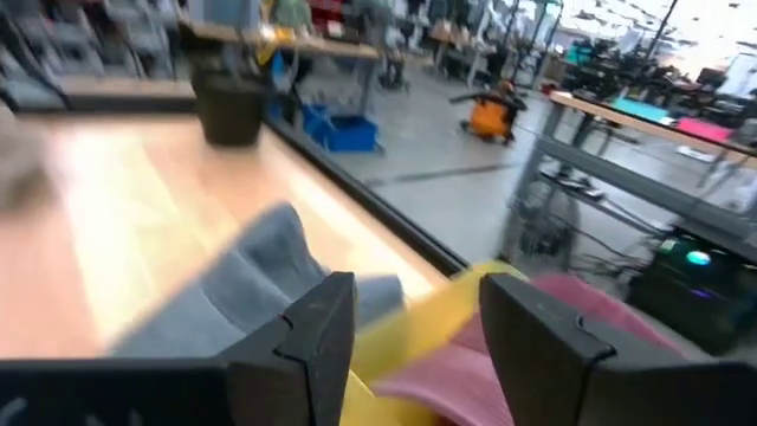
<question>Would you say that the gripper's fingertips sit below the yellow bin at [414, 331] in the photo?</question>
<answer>no</answer>
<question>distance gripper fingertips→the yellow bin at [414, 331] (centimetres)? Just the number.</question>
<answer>17.2</answer>
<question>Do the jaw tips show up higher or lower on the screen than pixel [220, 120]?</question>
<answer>lower</answer>
